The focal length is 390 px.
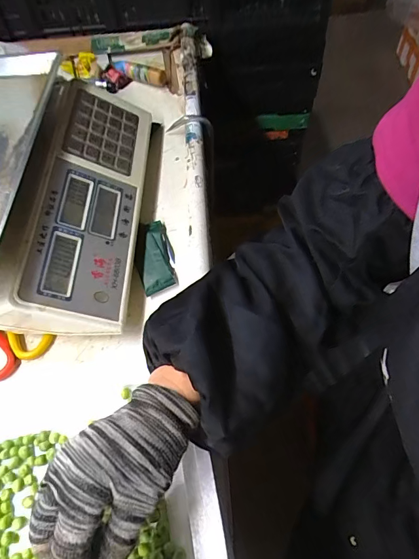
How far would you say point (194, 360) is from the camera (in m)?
0.259

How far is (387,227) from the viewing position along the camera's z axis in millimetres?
278

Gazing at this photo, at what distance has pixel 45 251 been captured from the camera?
1.305 ft

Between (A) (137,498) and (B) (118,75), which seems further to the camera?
(B) (118,75)

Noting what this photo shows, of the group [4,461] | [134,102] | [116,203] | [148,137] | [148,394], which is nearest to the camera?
[148,394]

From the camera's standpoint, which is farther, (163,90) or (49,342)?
(163,90)

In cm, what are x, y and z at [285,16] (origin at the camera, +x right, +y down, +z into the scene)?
(12.8, -44.7, 65.5)

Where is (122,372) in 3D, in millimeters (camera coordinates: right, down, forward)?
(-99, 106, 441)

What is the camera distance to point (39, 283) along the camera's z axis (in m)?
0.383

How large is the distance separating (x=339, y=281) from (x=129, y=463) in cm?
20.9

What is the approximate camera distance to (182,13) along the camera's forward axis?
63.5 cm

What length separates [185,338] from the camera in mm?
270

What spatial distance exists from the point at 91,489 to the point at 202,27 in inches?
25.70

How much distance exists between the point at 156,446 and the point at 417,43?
6.559 ft

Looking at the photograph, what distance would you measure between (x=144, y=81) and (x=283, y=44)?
0.275 m

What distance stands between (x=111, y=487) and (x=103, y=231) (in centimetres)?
28.4

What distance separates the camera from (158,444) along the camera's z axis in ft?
0.807

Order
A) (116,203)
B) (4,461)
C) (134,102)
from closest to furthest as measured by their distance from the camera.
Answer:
1. (4,461)
2. (116,203)
3. (134,102)

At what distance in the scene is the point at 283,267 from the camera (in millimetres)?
322

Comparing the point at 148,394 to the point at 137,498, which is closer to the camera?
the point at 137,498

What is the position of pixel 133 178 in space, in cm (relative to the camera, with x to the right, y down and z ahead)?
(-9.7, -12.8, 49.0)

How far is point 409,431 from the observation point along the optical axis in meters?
0.265

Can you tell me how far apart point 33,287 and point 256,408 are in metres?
0.243
